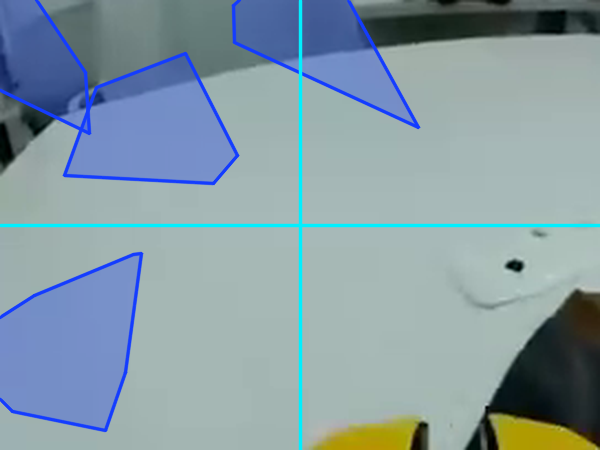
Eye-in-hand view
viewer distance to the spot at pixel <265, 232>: 292 mm.
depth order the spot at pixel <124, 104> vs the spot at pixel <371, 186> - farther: The spot at pixel <124, 104>.
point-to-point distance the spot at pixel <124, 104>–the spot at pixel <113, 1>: 1651 mm.
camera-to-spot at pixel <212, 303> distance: 243 mm.
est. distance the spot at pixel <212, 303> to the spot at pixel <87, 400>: 86 mm.
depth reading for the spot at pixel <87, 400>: 199 mm.
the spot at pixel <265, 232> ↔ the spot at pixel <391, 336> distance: 119 mm.
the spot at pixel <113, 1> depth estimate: 1941 mm.
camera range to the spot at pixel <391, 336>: 199 mm.
